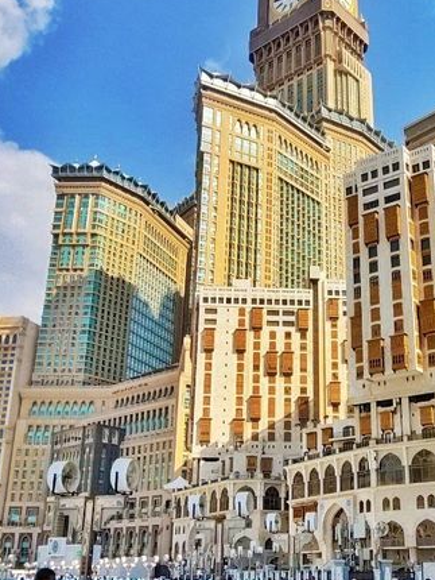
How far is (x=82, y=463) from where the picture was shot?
18.8 meters

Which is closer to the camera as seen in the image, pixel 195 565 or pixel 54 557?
pixel 54 557

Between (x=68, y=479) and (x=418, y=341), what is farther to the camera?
(x=418, y=341)

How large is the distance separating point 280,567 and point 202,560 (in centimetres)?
1238

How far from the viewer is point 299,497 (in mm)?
64479

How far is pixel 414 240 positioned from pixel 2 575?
38.3 m

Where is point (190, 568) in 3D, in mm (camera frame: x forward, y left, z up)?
(59634, 1915, -21827)

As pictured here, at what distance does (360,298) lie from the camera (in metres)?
61.2

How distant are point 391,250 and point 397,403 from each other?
12.8 metres

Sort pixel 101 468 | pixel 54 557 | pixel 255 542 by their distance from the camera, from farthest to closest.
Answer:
pixel 255 542
pixel 54 557
pixel 101 468

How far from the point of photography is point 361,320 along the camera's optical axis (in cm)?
6066

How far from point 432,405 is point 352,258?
15.1m

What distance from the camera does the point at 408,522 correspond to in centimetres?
5201

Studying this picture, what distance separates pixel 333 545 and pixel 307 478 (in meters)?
6.18

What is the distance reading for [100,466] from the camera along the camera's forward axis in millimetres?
18162

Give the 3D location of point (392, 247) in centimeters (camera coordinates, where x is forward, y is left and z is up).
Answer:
(6013, -1491, 362)

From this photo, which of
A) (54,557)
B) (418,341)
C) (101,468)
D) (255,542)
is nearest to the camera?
(101,468)

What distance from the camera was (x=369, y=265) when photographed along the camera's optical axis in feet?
201

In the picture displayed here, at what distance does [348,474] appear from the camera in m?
58.8

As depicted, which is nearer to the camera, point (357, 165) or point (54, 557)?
point (54, 557)

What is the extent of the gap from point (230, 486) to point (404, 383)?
27.4 metres

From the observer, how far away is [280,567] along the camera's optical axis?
60123 millimetres

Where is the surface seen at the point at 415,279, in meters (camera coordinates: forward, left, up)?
(58.58, -16.42, 0.85)
